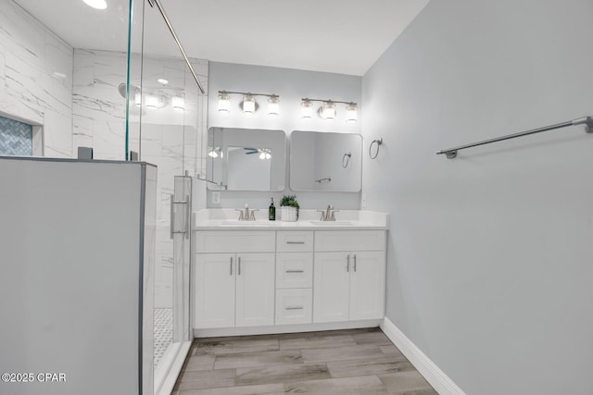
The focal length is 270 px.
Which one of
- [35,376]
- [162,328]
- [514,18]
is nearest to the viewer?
[35,376]

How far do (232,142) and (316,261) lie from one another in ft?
4.49

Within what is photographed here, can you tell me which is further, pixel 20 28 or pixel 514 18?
pixel 514 18

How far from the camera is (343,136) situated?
8.98 feet

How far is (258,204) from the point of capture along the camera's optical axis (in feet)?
8.64

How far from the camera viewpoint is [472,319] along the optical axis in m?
1.32

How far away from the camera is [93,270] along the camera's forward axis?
0.91m

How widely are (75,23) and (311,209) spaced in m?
2.17

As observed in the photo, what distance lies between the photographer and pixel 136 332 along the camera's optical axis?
94 centimetres

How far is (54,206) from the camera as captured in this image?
89 centimetres

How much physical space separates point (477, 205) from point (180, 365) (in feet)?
6.37

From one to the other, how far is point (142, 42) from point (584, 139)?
173cm

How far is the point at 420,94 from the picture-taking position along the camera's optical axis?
5.85 ft

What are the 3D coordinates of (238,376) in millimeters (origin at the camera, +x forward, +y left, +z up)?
(1637, 354, -1093)

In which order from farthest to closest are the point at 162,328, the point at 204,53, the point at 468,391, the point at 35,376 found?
1. the point at 204,53
2. the point at 162,328
3. the point at 468,391
4. the point at 35,376

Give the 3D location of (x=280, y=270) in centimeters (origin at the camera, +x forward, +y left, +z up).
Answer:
(209, 13, -57)

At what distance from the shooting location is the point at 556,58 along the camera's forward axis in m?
0.95

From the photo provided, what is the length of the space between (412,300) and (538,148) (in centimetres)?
122

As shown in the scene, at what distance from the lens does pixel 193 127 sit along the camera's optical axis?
2242mm

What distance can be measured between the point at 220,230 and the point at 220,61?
1.64 m

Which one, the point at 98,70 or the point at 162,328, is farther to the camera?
the point at 162,328

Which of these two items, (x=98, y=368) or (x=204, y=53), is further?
(x=204, y=53)

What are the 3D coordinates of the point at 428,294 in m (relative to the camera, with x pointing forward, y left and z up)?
(1.66, -0.82, -0.60)
